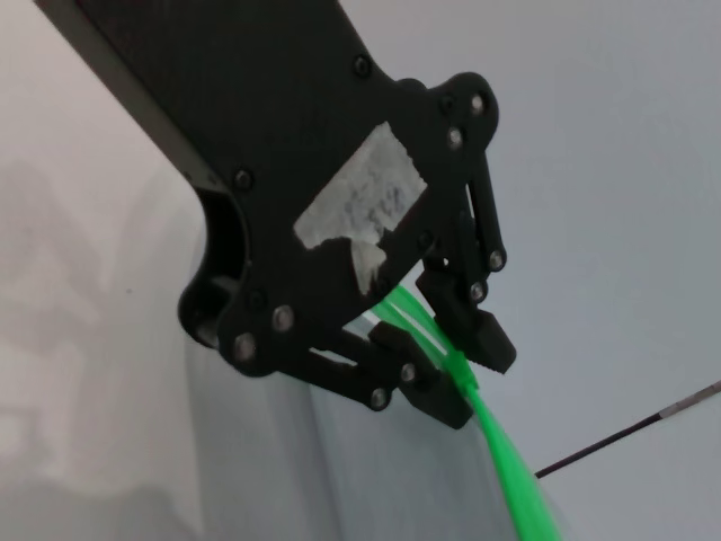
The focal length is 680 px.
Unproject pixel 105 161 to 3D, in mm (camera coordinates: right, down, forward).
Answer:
(-145, -61, 380)

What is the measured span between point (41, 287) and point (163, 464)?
0.10 m

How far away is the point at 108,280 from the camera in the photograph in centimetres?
33.8

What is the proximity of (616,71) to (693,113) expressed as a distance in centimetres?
4.9

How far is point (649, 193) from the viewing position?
14.67 inches

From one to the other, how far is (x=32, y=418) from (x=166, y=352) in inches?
2.85

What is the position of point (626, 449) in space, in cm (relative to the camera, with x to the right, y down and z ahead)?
(14.3, 9.8, 38.0)

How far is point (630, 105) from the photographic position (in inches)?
14.92

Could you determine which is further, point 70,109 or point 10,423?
point 70,109

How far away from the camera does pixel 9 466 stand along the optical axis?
0.861ft

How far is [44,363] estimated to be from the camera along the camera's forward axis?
0.963ft

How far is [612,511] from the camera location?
38.5 centimetres

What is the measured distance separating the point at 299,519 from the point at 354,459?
2.14 inches

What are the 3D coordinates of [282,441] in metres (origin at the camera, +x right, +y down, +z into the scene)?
(-0.045, 0.088, 0.357)

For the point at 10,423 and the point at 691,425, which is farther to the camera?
the point at 691,425

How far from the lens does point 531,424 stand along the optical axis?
1.378 feet

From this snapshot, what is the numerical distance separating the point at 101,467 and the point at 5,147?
0.17 m

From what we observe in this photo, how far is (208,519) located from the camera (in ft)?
1.00

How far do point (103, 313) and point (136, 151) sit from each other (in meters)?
0.12

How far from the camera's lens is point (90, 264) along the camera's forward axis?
336mm
